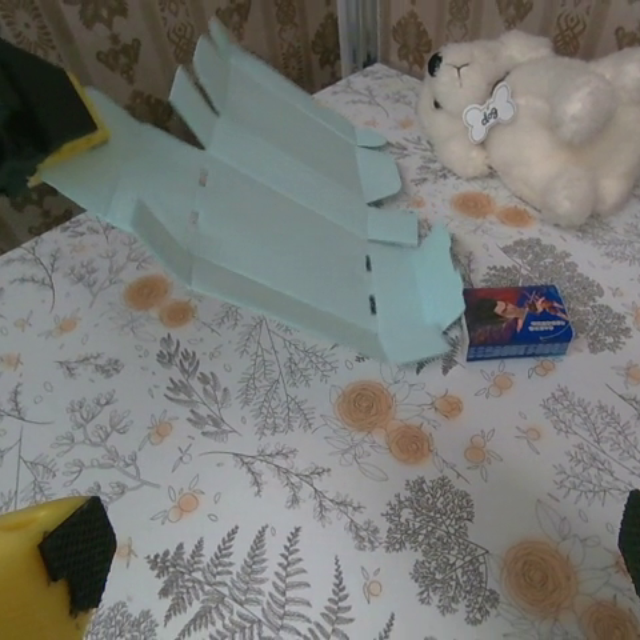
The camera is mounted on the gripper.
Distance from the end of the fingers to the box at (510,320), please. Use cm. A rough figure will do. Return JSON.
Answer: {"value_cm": 30}
